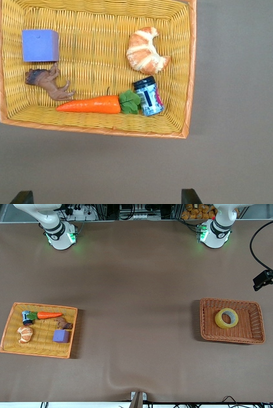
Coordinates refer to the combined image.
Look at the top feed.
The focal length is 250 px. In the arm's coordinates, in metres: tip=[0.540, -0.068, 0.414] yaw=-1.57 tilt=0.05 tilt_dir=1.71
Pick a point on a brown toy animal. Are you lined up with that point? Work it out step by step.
Brown toy animal: pixel (47, 81)
Going straight down, the gripper lands at: (127, 108)
Error right in the picture ≈ -0.171 m
Error up in the picture ≈ 0.057 m
Picture right, in the arm's axes = (cos(yaw), sin(yaw)) = (cos(-1.57), sin(-1.57)) = (0.001, -1.000)
Picture up, in the arm's axes = (-sin(yaw), cos(yaw)) = (1.000, 0.001)
Move = error right * picture right + error up * picture up = -0.171 * (0.001, -1.000) + 0.057 * (1.000, 0.001) = (0.057, 0.171) m
New position = tip + move = (0.540, -0.068) + (0.057, 0.171) = (0.597, 0.103) m
Distance to move = sqrt(0.057^2 + 0.171^2) = 0.180 m
Lined up (within 0.02 m)? 0.180 >= 0.02, so no
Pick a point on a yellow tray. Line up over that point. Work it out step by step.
Yellow tray: pixel (192, 62)
Going straight down, the gripper lands at: (127, 108)
Error right in the picture ≈ 0.131 m
Error up in the picture ≈ 0.095 m
Picture right, in the arm's axes = (cos(yaw), sin(yaw)) = (cos(-1.57), sin(-1.57)) = (0.001, -1.000)
Picture up, in the arm's axes = (-sin(yaw), cos(yaw)) = (1.000, 0.001)
Move = error right * picture right + error up * picture up = 0.131 * (0.001, -1.000) + 0.095 * (1.000, 0.001) = (0.095, -0.131) m
New position = tip + move = (0.540, -0.068) + (0.095, -0.131) = (0.635, -0.199) m
Distance to move = sqrt(0.095^2 + (-0.131)^2) = 0.162 m
Lined up already (within 0.02 m)? 0.162 >= 0.02, so no
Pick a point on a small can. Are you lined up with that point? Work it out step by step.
Small can: pixel (149, 97)
Going straight down, the gripper lands at: (127, 108)
Error right in the picture ≈ 0.047 m
Error up in the picture ≈ 0.025 m
Picture right, in the arm's axes = (cos(yaw), sin(yaw)) = (cos(-1.57), sin(-1.57)) = (0.001, -1.000)
Picture up, in the arm's axes = (-sin(yaw), cos(yaw)) = (1.000, 0.001)
Move = error right * picture right + error up * picture up = 0.047 * (0.001, -1.000) + 0.025 * (1.000, 0.001) = (0.025, -0.047) m
New position = tip + move = (0.540, -0.068) + (0.025, -0.047) = (0.565, -0.115) m
Distance to move = sqrt(0.025^2 + (-0.047)^2) = 0.053 m
Lined up (within 0.02 m)? 0.053 >= 0.02, so no
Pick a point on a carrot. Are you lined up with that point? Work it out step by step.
Carrot: pixel (90, 104)
Going straight down, the gripper lands at: (127, 108)
Error right in the picture ≈ -0.080 m
Error up in the picture ≈ 0.007 m
Picture right, in the arm's axes = (cos(yaw), sin(yaw)) = (cos(-1.57), sin(-1.57)) = (0.001, -1.000)
Picture up, in the arm's axes = (-sin(yaw), cos(yaw)) = (1.000, 0.001)
Move = error right * picture right + error up * picture up = -0.080 * (0.001, -1.000) + 0.007 * (1.000, 0.001) = (0.007, 0.080) m
New position = tip + move = (0.540, -0.068) + (0.007, 0.080) = (0.547, 0.012) m
Distance to move = sqrt(0.007^2 + 0.080^2) = 0.080 m
Lined up (within 0.02 m)? 0.080 >= 0.02, so no
